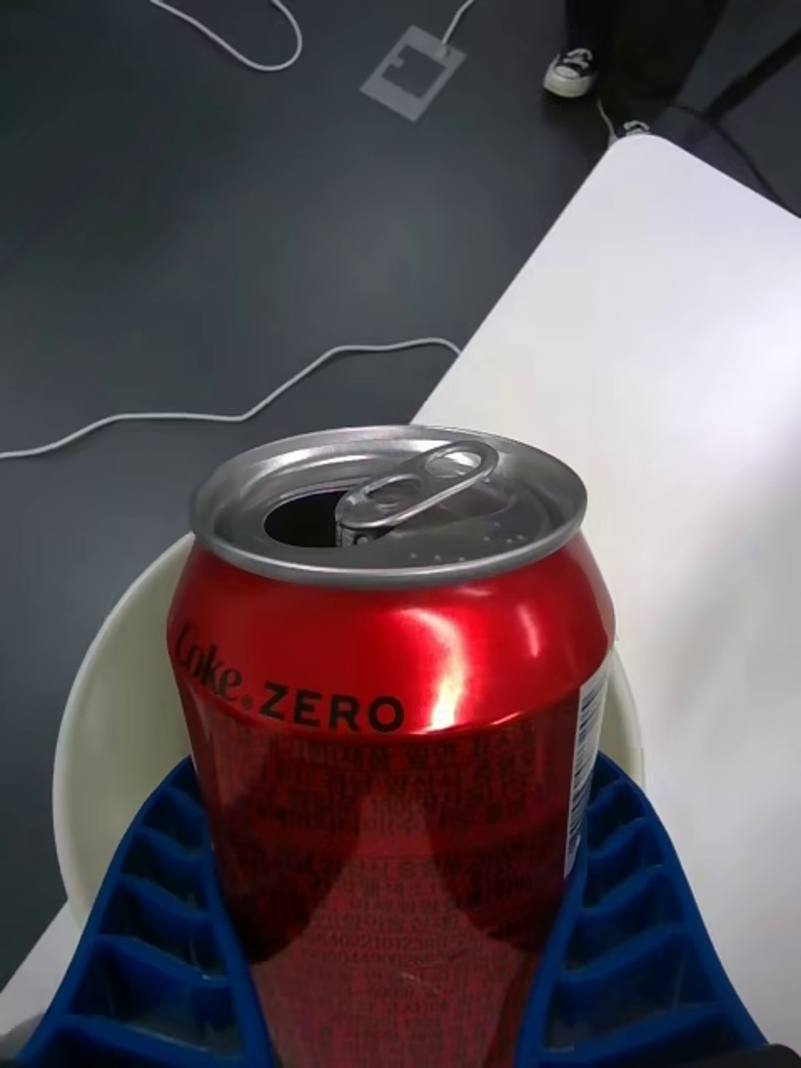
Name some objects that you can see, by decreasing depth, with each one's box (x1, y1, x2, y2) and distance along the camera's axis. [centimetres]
1. gray floor socket cover: [360, 27, 466, 122]; 144.4 cm
2. black sneaker: [542, 47, 597, 98]; 142.3 cm
3. white bowl: [53, 534, 642, 924]; 26.3 cm

